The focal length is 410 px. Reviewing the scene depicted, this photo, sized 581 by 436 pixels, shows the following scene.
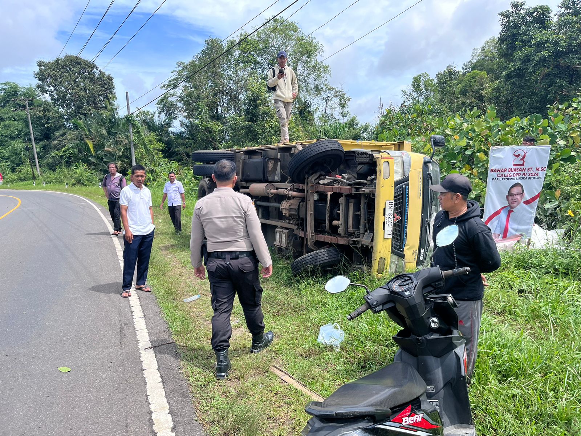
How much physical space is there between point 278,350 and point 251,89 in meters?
20.3

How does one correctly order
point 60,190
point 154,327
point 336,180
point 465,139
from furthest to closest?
point 60,190, point 465,139, point 336,180, point 154,327

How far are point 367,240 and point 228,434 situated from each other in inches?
130

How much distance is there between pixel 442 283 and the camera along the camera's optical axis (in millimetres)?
2346

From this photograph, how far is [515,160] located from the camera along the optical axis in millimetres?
7043

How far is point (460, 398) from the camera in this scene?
2492 millimetres

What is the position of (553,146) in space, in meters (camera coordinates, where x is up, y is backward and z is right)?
(1.45, -8.30, 5.36)

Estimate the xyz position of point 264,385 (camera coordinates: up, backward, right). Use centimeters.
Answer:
(-148, -359, -23)

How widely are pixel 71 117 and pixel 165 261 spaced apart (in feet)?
132

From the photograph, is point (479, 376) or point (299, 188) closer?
point (479, 376)

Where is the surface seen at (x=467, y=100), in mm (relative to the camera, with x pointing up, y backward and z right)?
(7635, -26391, 11447)

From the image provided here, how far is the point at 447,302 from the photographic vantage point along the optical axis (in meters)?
2.39

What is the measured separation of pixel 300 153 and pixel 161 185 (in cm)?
1910

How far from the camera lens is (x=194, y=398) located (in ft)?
11.3

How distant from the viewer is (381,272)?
218 inches

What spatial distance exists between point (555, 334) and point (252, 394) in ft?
9.80

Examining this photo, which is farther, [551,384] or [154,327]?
[154,327]

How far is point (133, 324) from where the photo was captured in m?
5.09

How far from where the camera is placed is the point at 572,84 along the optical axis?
2022cm

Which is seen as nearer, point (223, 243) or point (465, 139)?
point (223, 243)

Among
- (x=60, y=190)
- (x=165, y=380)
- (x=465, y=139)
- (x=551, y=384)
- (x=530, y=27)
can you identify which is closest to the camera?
(x=551, y=384)

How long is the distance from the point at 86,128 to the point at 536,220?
3048 cm

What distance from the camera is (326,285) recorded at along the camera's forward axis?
235 cm
